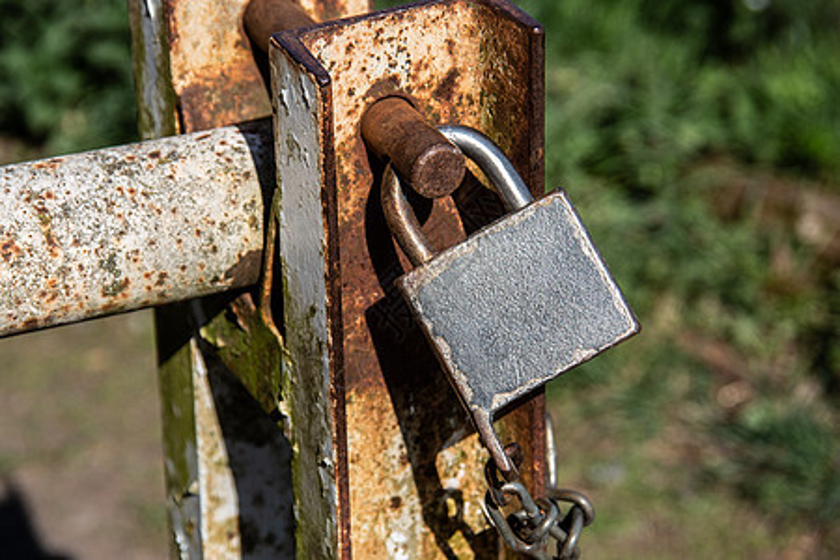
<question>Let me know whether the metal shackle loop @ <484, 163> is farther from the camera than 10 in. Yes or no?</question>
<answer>Yes</answer>
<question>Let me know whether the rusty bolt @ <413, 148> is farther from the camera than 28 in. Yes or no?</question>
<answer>No</answer>
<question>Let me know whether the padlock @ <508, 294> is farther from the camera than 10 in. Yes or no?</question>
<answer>Yes</answer>
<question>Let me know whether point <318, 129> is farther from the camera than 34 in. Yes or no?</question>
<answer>No</answer>
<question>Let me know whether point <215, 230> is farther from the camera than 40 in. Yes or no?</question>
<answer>No</answer>
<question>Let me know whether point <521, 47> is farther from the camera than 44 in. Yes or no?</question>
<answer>No</answer>
